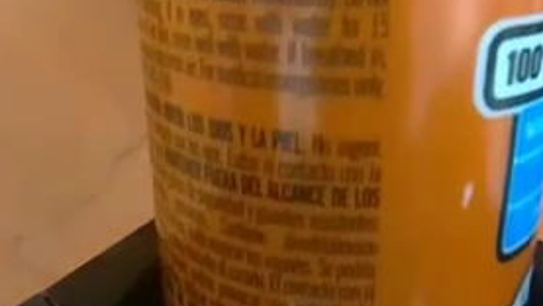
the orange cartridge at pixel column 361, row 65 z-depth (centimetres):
5.9
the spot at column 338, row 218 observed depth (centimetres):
6.4
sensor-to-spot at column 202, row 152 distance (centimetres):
6.8
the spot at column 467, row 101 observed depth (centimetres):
6.1
